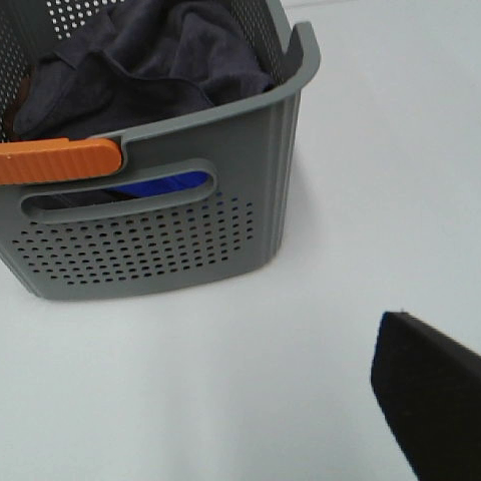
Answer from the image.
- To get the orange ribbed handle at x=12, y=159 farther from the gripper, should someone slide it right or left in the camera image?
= left
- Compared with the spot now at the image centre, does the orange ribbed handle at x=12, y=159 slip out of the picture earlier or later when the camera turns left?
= later
